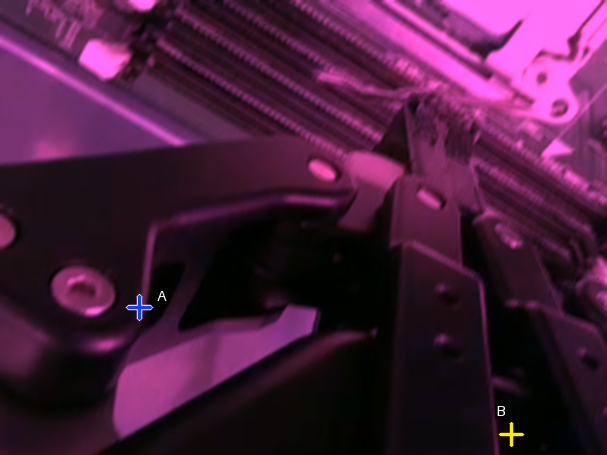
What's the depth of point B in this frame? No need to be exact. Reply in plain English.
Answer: About 3 in from the camera.
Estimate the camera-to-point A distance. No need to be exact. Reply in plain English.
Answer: The depth is 3 in.
